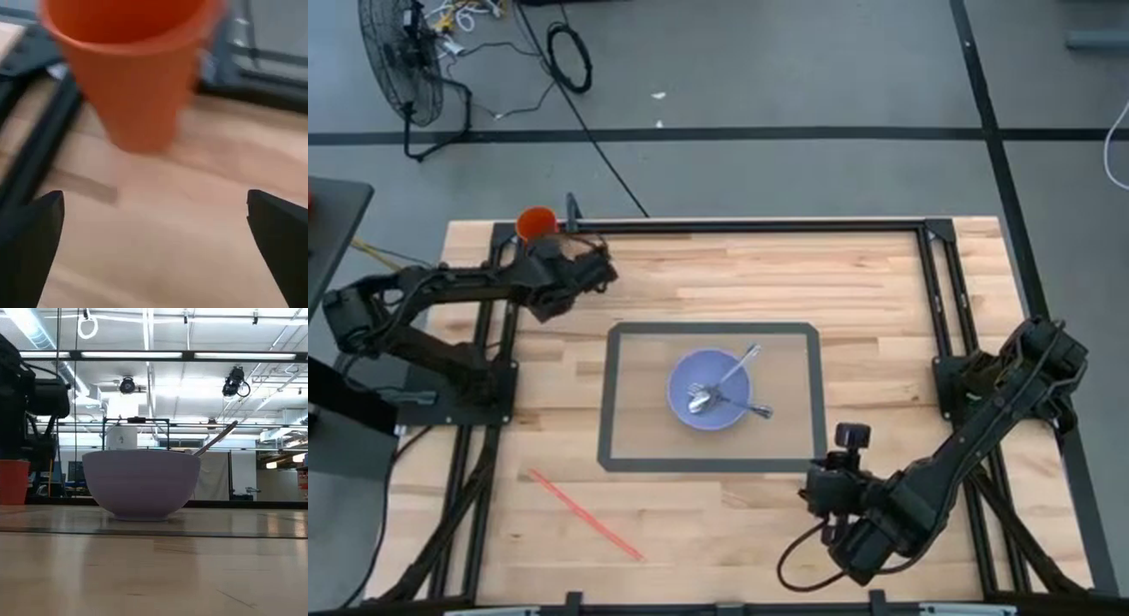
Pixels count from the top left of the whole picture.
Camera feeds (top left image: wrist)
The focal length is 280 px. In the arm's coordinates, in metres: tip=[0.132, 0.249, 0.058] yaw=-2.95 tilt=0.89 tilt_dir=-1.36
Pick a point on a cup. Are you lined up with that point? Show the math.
Cup: at (132, 69)
Spot straight below the gripper: (153, 247)
Gap right in the image ≈ -0.010 m
Gap up in the image ≈ 0.051 m
Image right, in the arm's axes = (cos(yaw), sin(yaw)) = (cos(-2.95), sin(-2.95)) = (-0.982, -0.190)
Image up, in the arm's axes = (-sin(yaw), cos(yaw)) = (0.190, -0.982)
Move = gap right · image right + gap up · image up = -0.010 · (-0.982, -0.190) + 0.051 · (0.190, -0.982) = (0.020, -0.048) m
Target = tip + move = (0.132, 0.249) + (0.020, -0.048) = (0.152, 0.201) m
Length of the move = √(0.020² + (-0.048)²) = 0.052 m
Lined up (within 0.02 m)? 0.052 ≥ 0.02, so no
